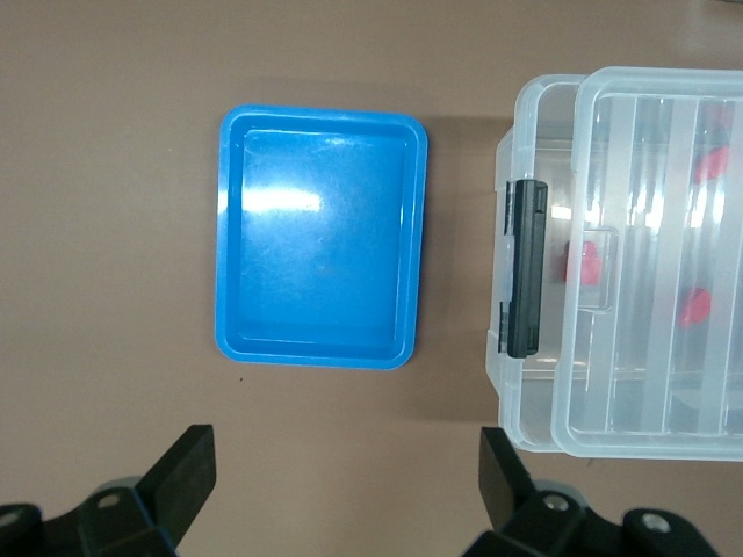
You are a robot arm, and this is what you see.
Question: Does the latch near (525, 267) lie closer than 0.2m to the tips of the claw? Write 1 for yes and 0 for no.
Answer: 0

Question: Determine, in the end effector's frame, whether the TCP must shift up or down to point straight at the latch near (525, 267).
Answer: up

